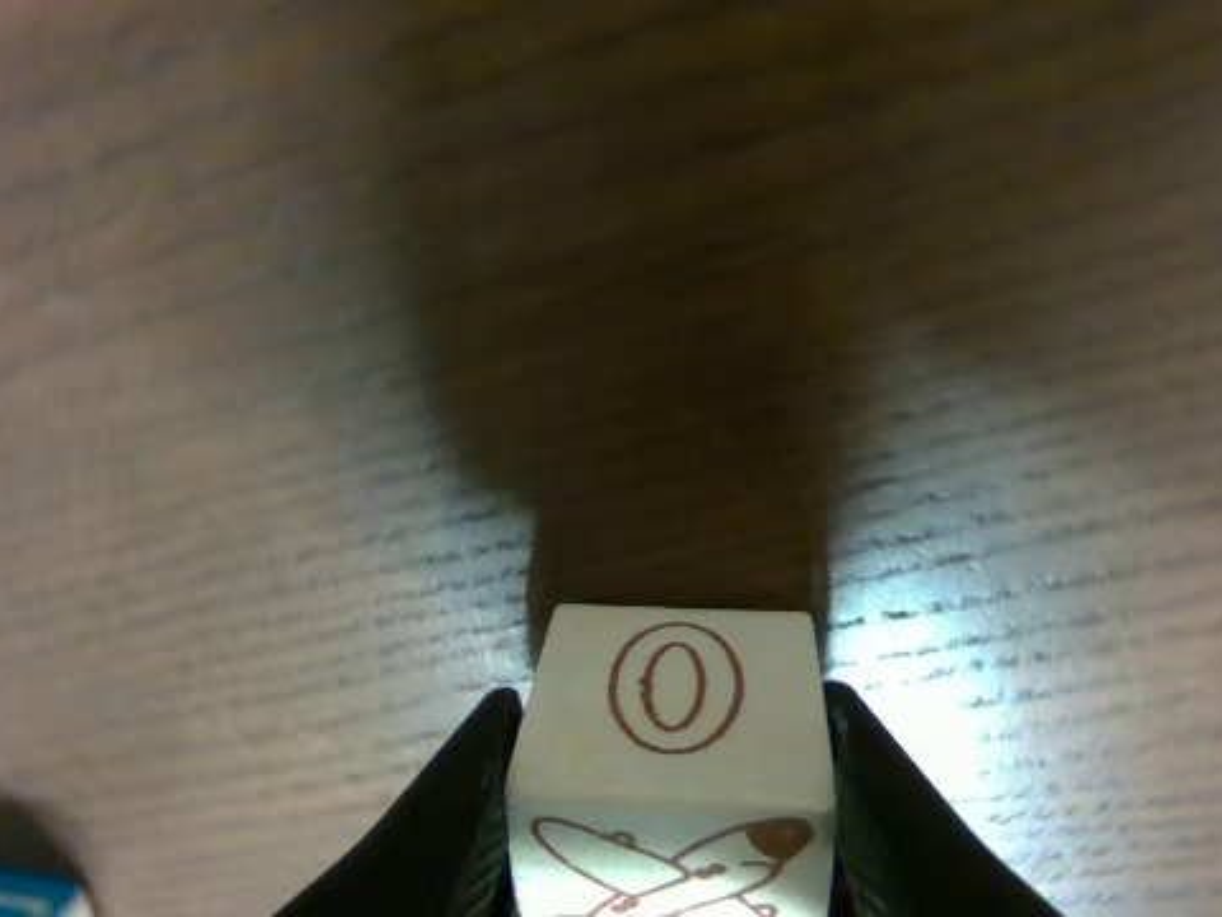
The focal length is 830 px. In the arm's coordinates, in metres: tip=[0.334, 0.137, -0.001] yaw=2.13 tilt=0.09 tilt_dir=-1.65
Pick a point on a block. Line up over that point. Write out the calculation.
Block: at (673, 765)
Spot straight below the gripper: (655, 758)
Gap right in the picture ≈ 0.002 m
Gap up in the picture ≈ 0.011 m
Picture right, in the arm's axes = (cos(yaw), sin(yaw)) = (cos(2.13), sin(2.13)) = (-0.531, 0.848)
Picture up, in the arm's axes = (-sin(yaw), cos(yaw)) = (-0.848, -0.531)
Move = gap right * picture right + gap up * picture up = 0.002 * (-0.531, 0.848) + 0.011 * (-0.848, -0.531) = (-0.010, -0.004) m
New position = tip + move = (0.334, 0.137) + (-0.010, -0.004) = (0.324, 0.133) m
Length of the move = sqrt((-0.010)^2 + (-0.004)^2) = 0.011 m
Lined up to begin with (within 0.02 m)? 0.011 < 0.02, so yes
